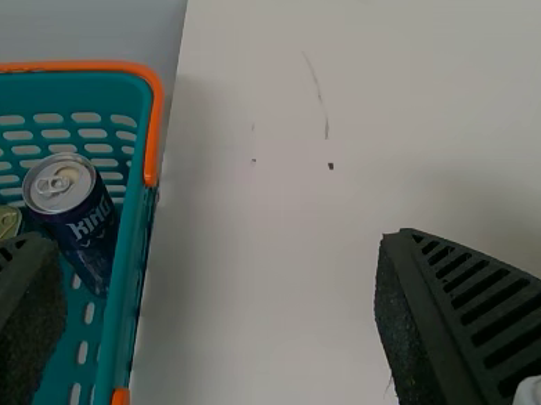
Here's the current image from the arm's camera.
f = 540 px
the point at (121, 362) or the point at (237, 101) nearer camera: the point at (121, 362)
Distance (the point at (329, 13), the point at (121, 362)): 0.363 m
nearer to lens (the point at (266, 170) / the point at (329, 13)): the point at (266, 170)
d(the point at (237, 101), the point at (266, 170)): 0.074 m
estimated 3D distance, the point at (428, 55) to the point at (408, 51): 0.017 m
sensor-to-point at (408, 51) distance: 0.469 m
